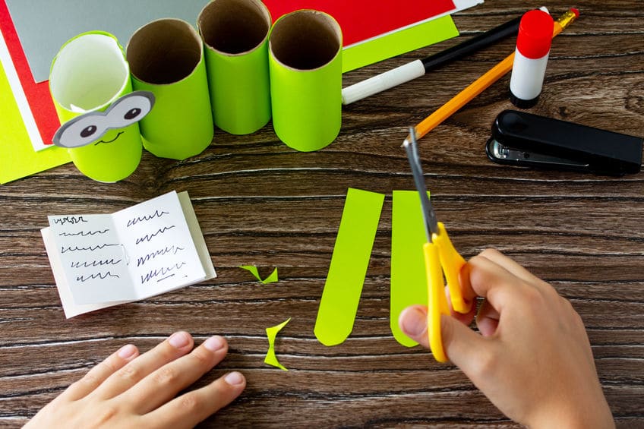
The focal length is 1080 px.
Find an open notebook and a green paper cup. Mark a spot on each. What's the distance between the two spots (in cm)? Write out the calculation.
Open notebook: at (126, 253), depth ≈ 66.3 cm
Green paper cup: at (95, 91), depth ≈ 67.3 cm
Difference in the image plane ≈ 10.3 cm
Depth difference = 67.3 - 66.3 = 1.0 cm
Distance = sqrt(difference in the image plane^2 + depth difference^2) = sqrt(10.3^2 + 1.0^2) = 10.3 cm
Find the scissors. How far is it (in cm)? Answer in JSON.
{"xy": [437, 260], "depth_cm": 56.3}
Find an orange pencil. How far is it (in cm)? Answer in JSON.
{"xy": [481, 84], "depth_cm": 70.6}
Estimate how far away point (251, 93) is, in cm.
67.5
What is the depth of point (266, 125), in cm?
70.8
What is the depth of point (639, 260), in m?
0.653
